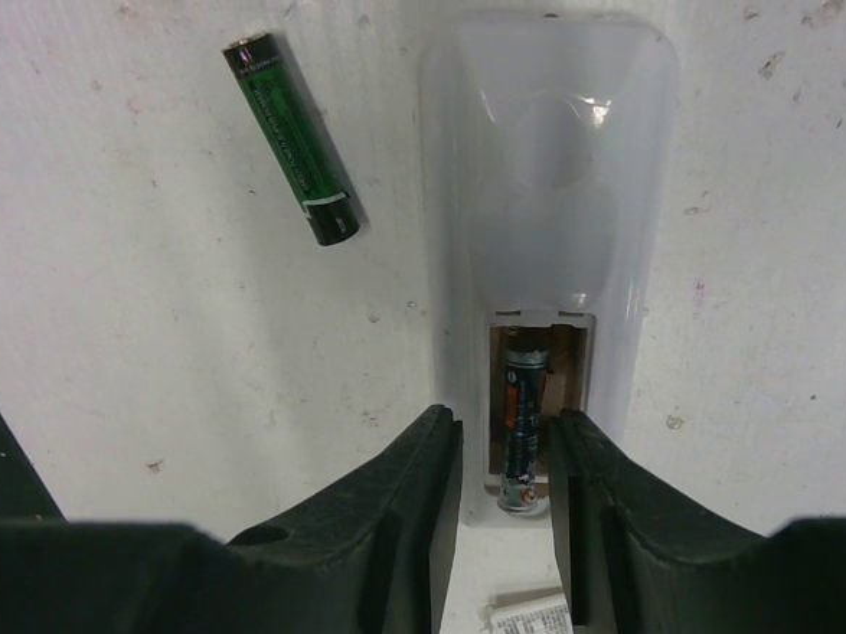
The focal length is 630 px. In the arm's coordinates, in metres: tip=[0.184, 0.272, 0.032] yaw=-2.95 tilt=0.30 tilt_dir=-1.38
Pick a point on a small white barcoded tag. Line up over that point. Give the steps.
Small white barcoded tag: at (526, 623)
Spot straight below the gripper: (503, 421)
Gap right in the picture: about 0.007 m
Gap up in the picture: about -0.110 m
Picture right, in the arm's axes = (cos(yaw), sin(yaw)) = (cos(-2.95), sin(-2.95)) = (-0.982, -0.190)
Picture up, in the arm's axes = (-sin(yaw), cos(yaw)) = (0.190, -0.982)
Move = gap right * picture right + gap up * picture up = 0.007 * (-0.982, -0.190) + (-0.110) * (0.190, -0.982) = (-0.028, 0.107) m
Goal = tip + move = (0.184, 0.272) + (-0.028, 0.107) = (0.156, 0.379) m
Length of the move = sqrt((-0.028)^2 + 0.107^2) = 0.111 m
Already lined up (within 0.02 m)? 0.111 >= 0.02, so no
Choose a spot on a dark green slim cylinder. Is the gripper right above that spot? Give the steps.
Dark green slim cylinder: at (254, 58)
Spot straight below the gripper: (503, 421)
Gap right in the picture: about -0.047 m
Gap up in the picture: about 0.078 m
Picture right, in the arm's axes = (cos(yaw), sin(yaw)) = (cos(-2.95), sin(-2.95)) = (-0.982, -0.190)
Picture up, in the arm's axes = (-sin(yaw), cos(yaw)) = (0.190, -0.982)
Move = gap right * picture right + gap up * picture up = -0.047 * (-0.982, -0.190) + 0.078 * (0.190, -0.982) = (0.061, -0.068) m
Goal = tip + move = (0.184, 0.272) + (0.061, -0.068) = (0.245, 0.204) m
Length of the move = sqrt(0.061^2 + (-0.068)^2) = 0.091 m
Lined up (within 0.02 m)? 0.091 >= 0.02, so no
